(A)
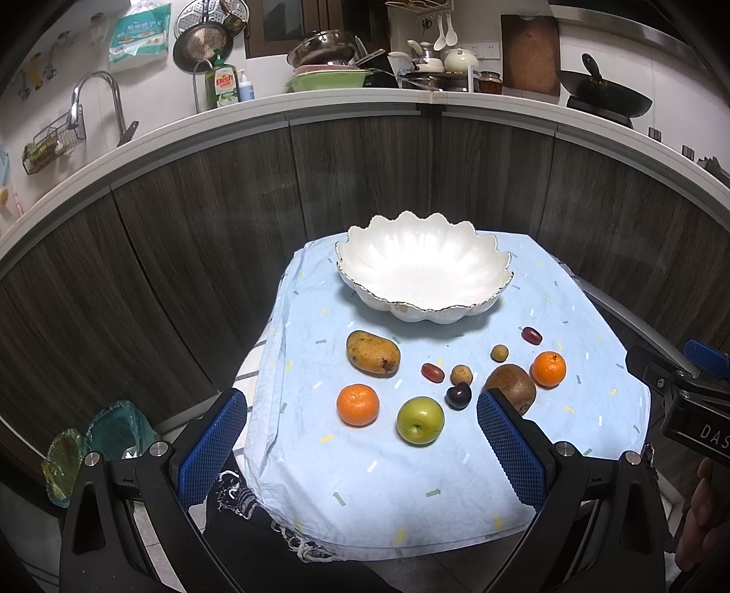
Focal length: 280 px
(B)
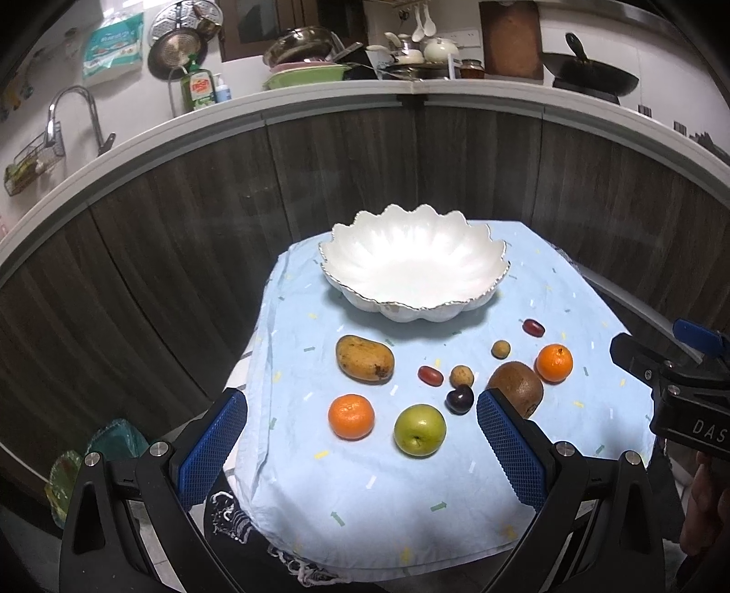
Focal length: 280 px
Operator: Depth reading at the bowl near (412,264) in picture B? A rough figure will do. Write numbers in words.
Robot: Forty-seven centimetres
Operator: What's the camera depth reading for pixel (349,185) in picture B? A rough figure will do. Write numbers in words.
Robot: Sixty-seven centimetres
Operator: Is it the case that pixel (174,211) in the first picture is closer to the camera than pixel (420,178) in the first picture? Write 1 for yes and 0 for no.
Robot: 1
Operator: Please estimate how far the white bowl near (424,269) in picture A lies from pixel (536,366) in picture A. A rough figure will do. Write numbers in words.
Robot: Twenty-six centimetres
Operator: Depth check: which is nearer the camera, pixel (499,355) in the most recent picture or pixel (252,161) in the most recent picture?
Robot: Pixel (499,355) in the most recent picture
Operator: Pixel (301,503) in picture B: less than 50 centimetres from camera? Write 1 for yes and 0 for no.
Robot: 1
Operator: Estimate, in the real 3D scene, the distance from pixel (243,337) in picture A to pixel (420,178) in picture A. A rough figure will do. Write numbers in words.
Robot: Sixty-nine centimetres
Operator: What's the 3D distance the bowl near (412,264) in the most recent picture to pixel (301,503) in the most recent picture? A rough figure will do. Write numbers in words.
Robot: Thirty-nine centimetres
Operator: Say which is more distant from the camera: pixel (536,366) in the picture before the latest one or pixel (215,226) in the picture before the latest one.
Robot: Pixel (215,226) in the picture before the latest one
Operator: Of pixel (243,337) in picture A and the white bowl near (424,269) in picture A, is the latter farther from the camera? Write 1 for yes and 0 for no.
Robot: 0
